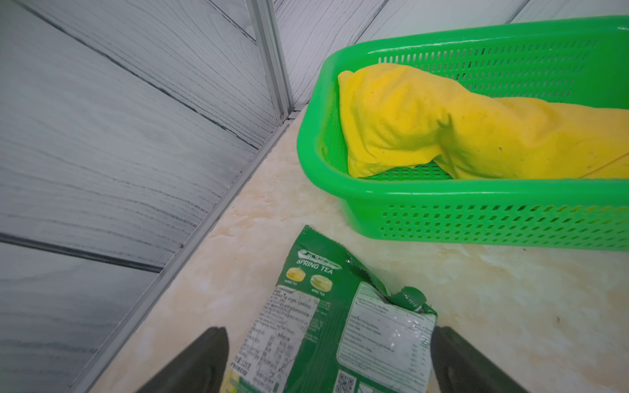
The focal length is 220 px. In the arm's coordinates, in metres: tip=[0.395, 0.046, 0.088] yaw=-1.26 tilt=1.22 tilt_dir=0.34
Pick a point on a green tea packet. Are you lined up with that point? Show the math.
Green tea packet: at (316, 307)
Spot straight below the gripper: (325, 353)
Error right in the image ~ -0.005 m
Error up in the image ~ 0.026 m
Image right, in the arm's axes = (cos(yaw), sin(yaw)) = (cos(-1.26), sin(-1.26)) = (0.306, -0.952)
Image up, in the arm's axes = (-sin(yaw), cos(yaw)) = (0.952, 0.306)
Move = error right * image right + error up * image up = -0.005 * (0.306, -0.952) + 0.026 * (0.952, 0.306) = (0.023, 0.013) m
Goal = tip + move = (0.395, 0.046) + (0.023, 0.013) = (0.418, 0.059) m
Length of the move = sqrt(0.023**2 + 0.013**2) = 0.026 m
Lined up (within 0.02 m)? 0.026 >= 0.02, so no
